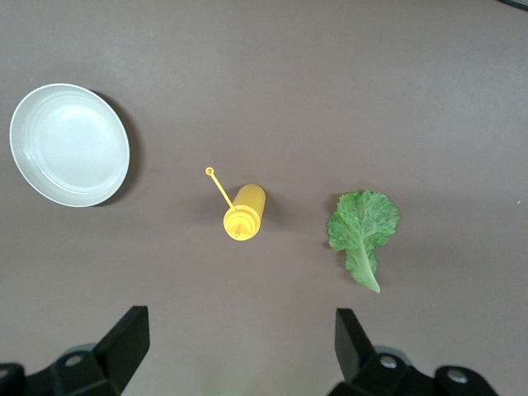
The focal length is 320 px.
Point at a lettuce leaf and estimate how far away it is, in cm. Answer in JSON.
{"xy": [365, 218], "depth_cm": 52.6}
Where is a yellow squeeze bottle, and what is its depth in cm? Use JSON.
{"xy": [242, 218], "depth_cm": 40.0}
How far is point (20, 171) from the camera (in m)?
0.56
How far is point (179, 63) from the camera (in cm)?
50.0
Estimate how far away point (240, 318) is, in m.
0.60
